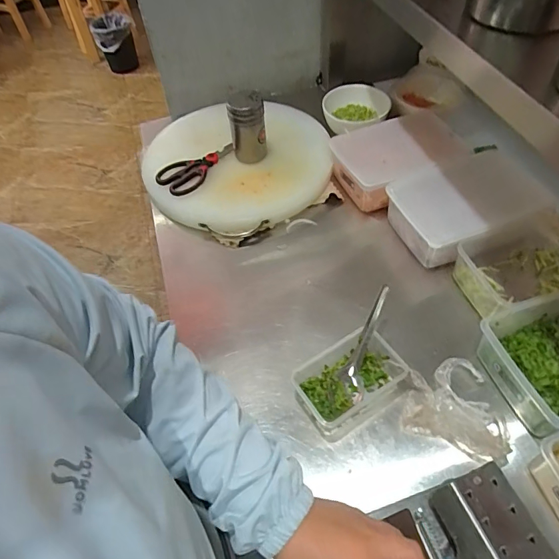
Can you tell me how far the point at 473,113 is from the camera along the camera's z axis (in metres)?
0.87

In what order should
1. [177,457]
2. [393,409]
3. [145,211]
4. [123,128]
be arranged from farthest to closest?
[123,128] → [145,211] → [393,409] → [177,457]

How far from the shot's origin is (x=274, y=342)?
2.069ft

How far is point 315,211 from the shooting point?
785 millimetres

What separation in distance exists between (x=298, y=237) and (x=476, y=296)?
30.8cm

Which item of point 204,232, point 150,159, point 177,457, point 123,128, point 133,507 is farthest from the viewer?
point 123,128

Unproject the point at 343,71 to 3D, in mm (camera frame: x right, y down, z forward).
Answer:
(155, -502, 1027)

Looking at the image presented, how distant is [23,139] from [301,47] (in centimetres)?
211.8

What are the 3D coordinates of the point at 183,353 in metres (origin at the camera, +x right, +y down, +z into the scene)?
(-0.086, 0.066, 0.383)

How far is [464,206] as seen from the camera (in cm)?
63.9

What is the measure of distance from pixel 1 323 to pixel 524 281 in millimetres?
681

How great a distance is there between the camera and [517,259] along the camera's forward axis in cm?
68.2

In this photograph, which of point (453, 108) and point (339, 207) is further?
point (453, 108)

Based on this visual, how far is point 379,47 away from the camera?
0.99 meters

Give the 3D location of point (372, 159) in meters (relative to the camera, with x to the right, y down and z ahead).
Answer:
(0.162, -0.208, 0.741)

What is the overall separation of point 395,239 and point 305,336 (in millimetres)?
262

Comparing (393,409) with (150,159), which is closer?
(393,409)

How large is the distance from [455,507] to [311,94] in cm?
92.3

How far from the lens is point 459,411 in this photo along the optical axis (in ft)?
1.77

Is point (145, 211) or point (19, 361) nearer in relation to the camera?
point (19, 361)

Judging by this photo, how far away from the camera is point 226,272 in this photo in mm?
714

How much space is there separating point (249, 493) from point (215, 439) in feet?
0.17

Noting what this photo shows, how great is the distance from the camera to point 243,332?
642 millimetres
